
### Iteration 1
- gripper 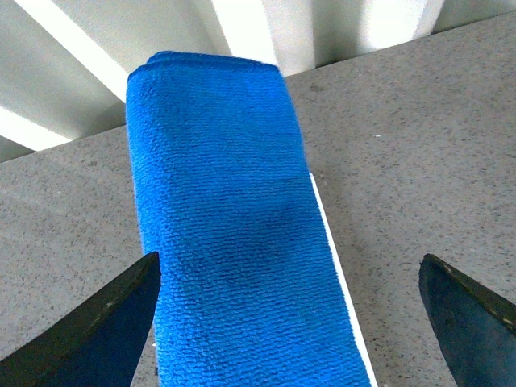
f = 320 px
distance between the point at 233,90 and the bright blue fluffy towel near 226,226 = 8.5 cm
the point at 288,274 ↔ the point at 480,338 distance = 9.2 cm

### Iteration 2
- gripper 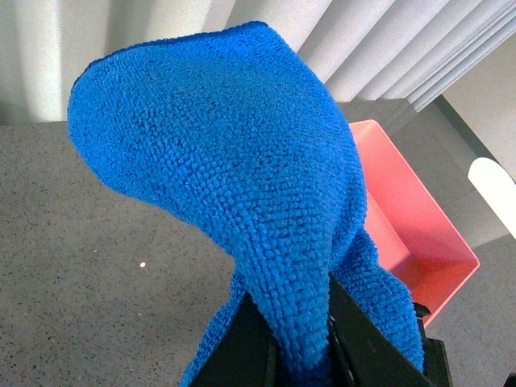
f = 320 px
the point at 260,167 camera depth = 8.6 cm
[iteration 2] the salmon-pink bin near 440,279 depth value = 57.4 cm
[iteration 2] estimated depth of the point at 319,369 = 6.5 cm
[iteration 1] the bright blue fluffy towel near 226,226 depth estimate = 15.9 cm
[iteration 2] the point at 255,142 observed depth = 9.5 cm
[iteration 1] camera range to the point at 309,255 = 16.8 cm
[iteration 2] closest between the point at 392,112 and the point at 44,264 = the point at 44,264
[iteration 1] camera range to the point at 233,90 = 19.2 cm
